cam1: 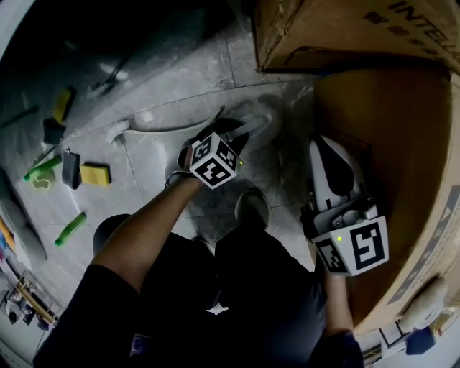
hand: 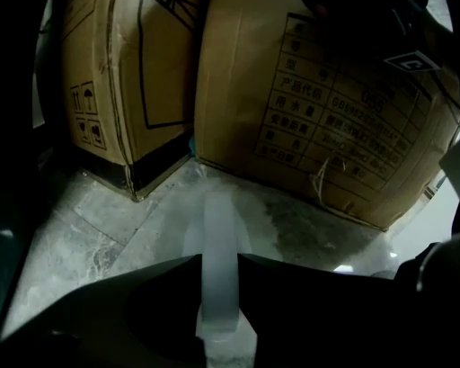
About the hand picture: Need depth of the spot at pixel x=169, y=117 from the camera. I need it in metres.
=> 0.197
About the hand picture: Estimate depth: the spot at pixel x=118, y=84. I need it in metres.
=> 0.095
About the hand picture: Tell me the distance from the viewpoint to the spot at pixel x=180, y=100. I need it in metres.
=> 0.208
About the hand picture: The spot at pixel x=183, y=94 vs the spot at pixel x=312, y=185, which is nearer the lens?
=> spot at pixel x=183, y=94
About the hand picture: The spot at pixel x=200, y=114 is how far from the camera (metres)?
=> 0.234
